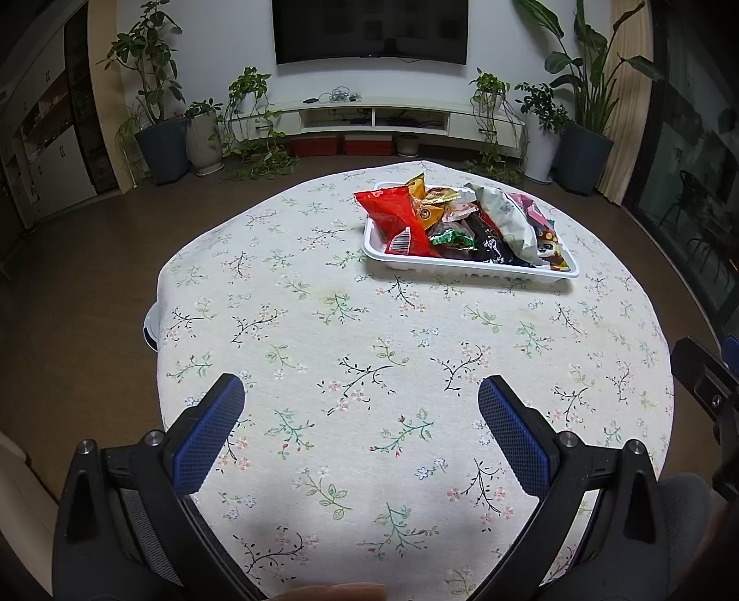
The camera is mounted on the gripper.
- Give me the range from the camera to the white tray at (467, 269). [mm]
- 318 millimeters.
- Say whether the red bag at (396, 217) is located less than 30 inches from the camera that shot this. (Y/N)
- Y.
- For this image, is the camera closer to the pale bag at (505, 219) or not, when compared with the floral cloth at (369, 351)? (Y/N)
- N.
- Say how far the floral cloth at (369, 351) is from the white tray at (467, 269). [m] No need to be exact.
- 0.15 meters.
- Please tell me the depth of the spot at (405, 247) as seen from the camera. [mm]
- 326 millimeters.
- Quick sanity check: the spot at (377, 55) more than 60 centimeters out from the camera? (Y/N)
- Y.
